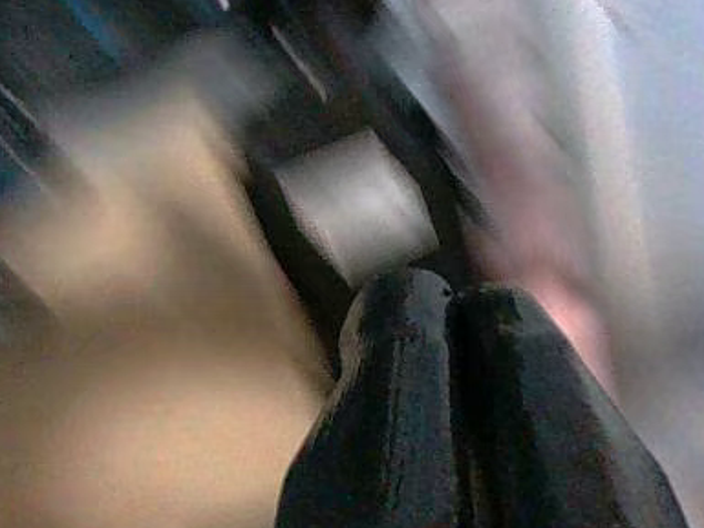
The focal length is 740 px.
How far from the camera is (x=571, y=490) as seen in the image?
0.060 metres

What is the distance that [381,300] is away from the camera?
85 millimetres

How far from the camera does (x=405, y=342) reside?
0.074 metres

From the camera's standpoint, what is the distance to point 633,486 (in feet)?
0.201

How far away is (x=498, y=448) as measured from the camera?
6.5 centimetres

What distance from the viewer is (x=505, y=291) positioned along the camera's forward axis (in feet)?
0.276

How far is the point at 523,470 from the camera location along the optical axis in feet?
0.203

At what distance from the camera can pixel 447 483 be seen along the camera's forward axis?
0.060 metres
